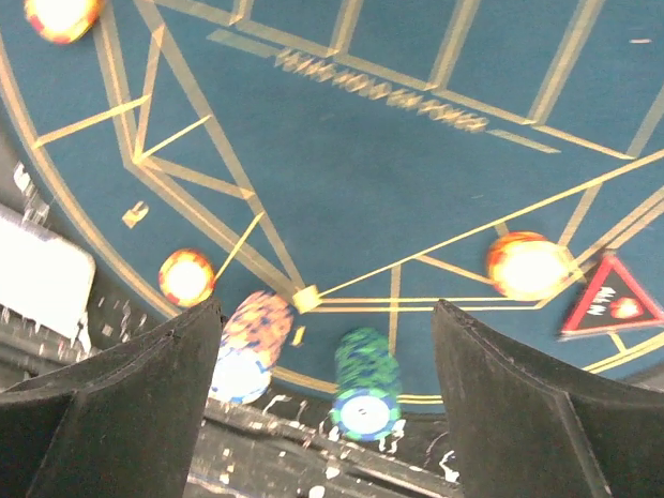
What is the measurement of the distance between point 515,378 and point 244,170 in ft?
0.78

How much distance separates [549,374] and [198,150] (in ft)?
0.85

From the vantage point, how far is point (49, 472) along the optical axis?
0.196 feet

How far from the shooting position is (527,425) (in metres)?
0.08

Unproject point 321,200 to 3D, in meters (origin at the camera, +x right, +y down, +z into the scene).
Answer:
(-0.007, -0.032, 0.285)

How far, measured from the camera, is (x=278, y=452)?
375 mm

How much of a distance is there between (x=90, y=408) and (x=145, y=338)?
3.5 cm

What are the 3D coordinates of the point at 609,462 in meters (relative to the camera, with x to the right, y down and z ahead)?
(0.038, 0.029, 0.056)

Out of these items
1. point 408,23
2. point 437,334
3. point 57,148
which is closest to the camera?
point 437,334

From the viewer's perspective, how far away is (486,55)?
24.4cm

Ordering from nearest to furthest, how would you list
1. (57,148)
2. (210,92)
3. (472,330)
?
(472,330) → (210,92) → (57,148)

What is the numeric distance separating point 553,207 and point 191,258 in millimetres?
247

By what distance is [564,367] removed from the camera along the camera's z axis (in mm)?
87

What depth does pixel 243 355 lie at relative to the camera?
252 millimetres

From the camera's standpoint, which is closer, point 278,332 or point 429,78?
point 429,78

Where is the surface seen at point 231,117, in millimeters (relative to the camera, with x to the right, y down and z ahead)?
(-66, -86, 275)

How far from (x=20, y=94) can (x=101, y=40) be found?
75 mm

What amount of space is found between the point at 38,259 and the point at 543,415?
35.3 centimetres

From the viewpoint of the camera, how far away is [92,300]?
1.122 feet

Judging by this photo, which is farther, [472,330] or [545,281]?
[545,281]

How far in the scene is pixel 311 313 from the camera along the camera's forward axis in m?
0.31

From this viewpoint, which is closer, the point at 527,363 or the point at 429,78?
the point at 527,363

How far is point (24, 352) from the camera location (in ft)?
1.23
